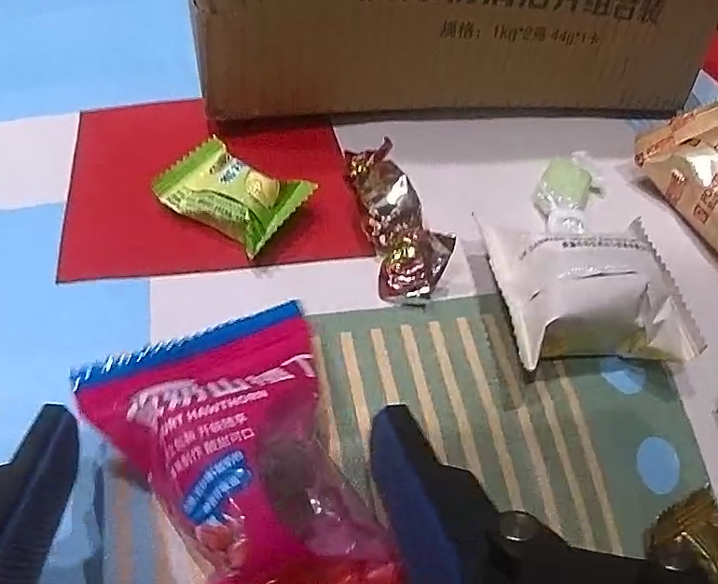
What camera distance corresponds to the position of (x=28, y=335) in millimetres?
139

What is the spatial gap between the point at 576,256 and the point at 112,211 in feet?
0.461

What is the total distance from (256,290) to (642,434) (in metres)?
0.120

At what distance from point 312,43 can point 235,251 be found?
0.242 feet

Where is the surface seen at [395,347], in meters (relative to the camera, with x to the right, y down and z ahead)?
(0.010, 0.015, 0.155)

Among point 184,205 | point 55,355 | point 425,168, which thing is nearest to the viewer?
point 55,355

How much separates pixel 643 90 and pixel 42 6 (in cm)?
31.7

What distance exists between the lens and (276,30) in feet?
0.551

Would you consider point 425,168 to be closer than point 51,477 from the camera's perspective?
No

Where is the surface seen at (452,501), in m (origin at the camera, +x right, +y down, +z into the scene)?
(0.017, 0.034, 0.089)

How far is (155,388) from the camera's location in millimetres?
108

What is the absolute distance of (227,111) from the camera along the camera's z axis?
18.7 centimetres

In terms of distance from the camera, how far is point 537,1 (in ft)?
0.596

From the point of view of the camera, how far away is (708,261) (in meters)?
0.194

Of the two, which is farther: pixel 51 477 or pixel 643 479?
pixel 643 479

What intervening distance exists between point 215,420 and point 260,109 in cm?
12.4

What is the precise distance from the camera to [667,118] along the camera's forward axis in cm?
25.0

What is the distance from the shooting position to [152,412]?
0.105 metres

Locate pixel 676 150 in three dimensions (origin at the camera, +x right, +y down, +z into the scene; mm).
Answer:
(126, -51, 194)

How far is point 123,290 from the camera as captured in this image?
15.3cm

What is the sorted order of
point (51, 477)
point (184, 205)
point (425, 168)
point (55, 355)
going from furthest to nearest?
1. point (425, 168)
2. point (184, 205)
3. point (55, 355)
4. point (51, 477)

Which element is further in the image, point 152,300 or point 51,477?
point 152,300

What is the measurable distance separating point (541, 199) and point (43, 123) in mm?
190
